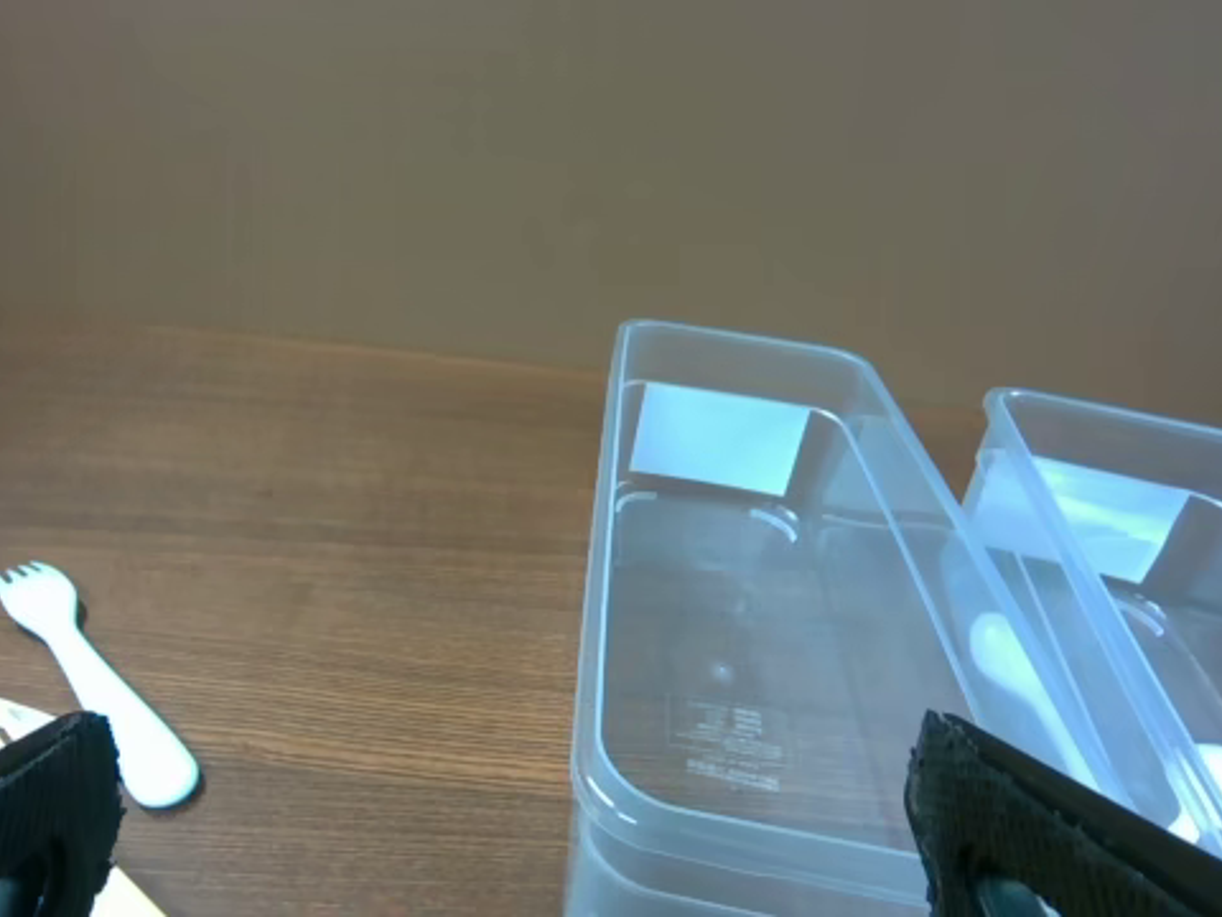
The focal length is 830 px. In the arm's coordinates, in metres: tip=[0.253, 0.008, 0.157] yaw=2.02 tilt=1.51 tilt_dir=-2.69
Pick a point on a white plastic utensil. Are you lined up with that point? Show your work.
White plastic utensil: pixel (34, 587)
Spot straight below the gripper: below the picture
Gap right in the picture ≈ -0.190 m
Gap up in the picture ≈ 0.209 m
Picture right, in the arm's axes = (cos(yaw), sin(yaw)) = (cos(2.02), sin(2.02)) = (-0.434, 0.901)
Picture up, in the arm's axes = (-sin(yaw), cos(yaw)) = (-0.901, -0.434)
Move = gap right · picture right + gap up · picture up = -0.190 · (-0.434, 0.901) + 0.209 · (-0.901, -0.434) = (-0.106, -0.262) m
New position = tip + move = (0.253, 0.008) + (-0.106, -0.262) = (0.147, -0.254) m
Length of the move = √((-0.106)² + (-0.262)²) = 0.283 m
Lined up (within 0.02 m)? 0.283 ≥ 0.02, so no
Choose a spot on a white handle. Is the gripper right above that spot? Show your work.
White handle: pixel (156, 762)
Spot straight below the gripper: below the picture
Gap right in the picture ≈ -0.106 m
Gap up in the picture ≈ 0.125 m
Picture right, in the arm's axes = (cos(yaw), sin(yaw)) = (cos(2.02), sin(2.02)) = (-0.434, 0.901)
Picture up, in the arm's axes = (-sin(yaw), cos(yaw)) = (-0.901, -0.434)
Move = gap right · picture right + gap up · picture up = -0.106 · (-0.434, 0.901) + 0.125 · (-0.901, -0.434) = (-0.067, -0.150) m
New position = tip + move = (0.253, 0.008) + (-0.067, -0.150) = (0.186, -0.142) m
Length of the move = √((-0.067)² + (-0.150)²) = 0.164 m
Lined up (within 0.02 m)? 0.164 ≥ 0.02, so no
